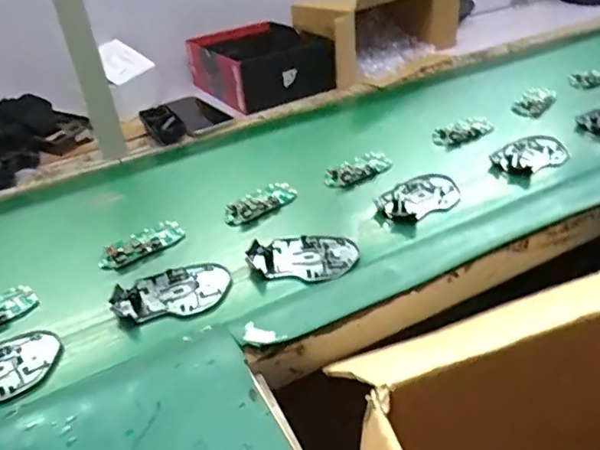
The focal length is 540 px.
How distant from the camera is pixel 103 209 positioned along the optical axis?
0.75 meters

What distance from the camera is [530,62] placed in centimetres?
102.8

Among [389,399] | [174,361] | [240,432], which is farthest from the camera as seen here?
[174,361]

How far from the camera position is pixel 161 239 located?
0.63 meters

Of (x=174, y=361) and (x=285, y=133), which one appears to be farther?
(x=285, y=133)

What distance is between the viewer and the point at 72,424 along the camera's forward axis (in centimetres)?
43.0

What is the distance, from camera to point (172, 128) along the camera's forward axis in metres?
0.87

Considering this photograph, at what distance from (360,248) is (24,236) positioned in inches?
17.58

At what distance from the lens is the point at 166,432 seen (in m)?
0.42

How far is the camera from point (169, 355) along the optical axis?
0.48 meters

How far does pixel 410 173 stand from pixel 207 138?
0.32 metres

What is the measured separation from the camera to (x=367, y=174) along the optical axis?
722 mm

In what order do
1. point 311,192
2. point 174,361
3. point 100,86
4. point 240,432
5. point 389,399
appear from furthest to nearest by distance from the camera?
point 100,86, point 311,192, point 174,361, point 240,432, point 389,399

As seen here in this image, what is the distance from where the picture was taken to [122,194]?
0.76 m

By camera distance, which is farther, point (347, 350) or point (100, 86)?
point (100, 86)

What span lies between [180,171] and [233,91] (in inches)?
8.99

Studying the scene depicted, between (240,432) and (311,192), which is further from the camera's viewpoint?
(311,192)

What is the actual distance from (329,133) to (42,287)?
46.1cm

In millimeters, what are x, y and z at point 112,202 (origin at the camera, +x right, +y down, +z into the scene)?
(-261, -31, 753)

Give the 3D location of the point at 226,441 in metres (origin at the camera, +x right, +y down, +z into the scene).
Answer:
(-0.056, 0.164, 0.411)

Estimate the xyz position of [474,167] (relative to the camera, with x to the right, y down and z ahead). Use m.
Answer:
(0.231, -0.076, 0.717)

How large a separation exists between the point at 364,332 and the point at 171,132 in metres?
0.51

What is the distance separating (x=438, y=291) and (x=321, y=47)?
0.53 meters
